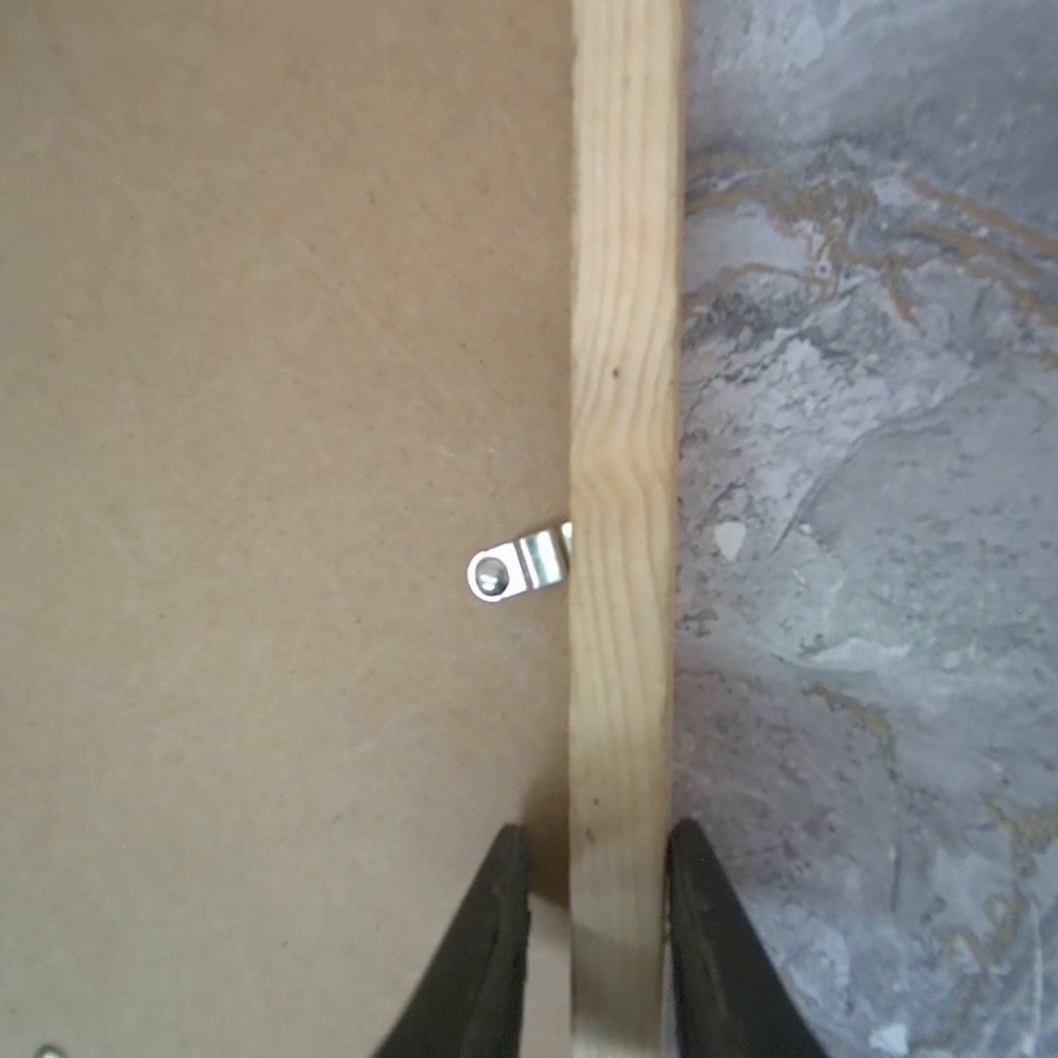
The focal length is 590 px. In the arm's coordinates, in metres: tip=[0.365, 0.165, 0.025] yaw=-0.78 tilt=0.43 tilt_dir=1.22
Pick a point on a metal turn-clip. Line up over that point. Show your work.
Metal turn-clip: at (518, 567)
Spot straight below the gripper: (591, 856)
Gap right in the image ≈ -0.012 m
Gap up in the image ≈ 0.043 m
Image right, in the arm's axes = (cos(yaw), sin(yaw)) = (cos(-0.78), sin(-0.78)) = (0.711, -0.703)
Image up, in the arm's axes = (-sin(yaw), cos(yaw)) = (0.703, 0.711)
Move = gap right × image right + gap up × image up = -0.012 × (0.711, -0.703) + 0.043 × (0.703, 0.711) = (0.022, 0.039) m
Goal = tip + move = (0.365, 0.165) + (0.022, 0.039) = (0.387, 0.204) m
Distance to move = √(0.022² + 0.039²) = 0.045 m
Lined up before moving (within 0.02 m)? 0.045 ≥ 0.02, so no
